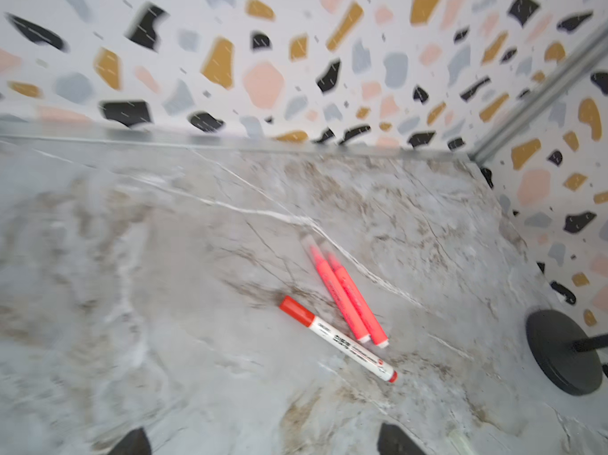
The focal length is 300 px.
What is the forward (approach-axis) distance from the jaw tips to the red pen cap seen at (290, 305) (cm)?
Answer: 20.8 centimeters
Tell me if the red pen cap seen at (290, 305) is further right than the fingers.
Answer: yep
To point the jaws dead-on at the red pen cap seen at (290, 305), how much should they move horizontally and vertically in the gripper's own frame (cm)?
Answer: 2.5 centimeters to the right / 8.6 centimeters down
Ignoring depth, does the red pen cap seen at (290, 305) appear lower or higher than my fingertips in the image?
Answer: higher
